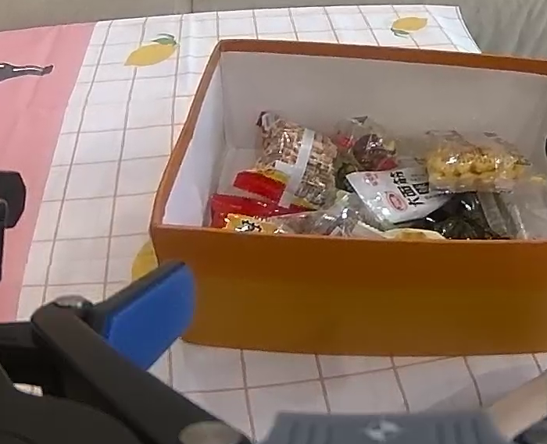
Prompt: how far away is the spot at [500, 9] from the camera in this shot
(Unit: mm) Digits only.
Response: 826

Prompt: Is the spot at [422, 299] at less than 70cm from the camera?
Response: yes

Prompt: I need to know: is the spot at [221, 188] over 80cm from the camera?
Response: no

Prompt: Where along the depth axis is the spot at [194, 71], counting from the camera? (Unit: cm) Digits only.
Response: 64.4

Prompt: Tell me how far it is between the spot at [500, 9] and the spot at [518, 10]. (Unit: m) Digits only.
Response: 0.033

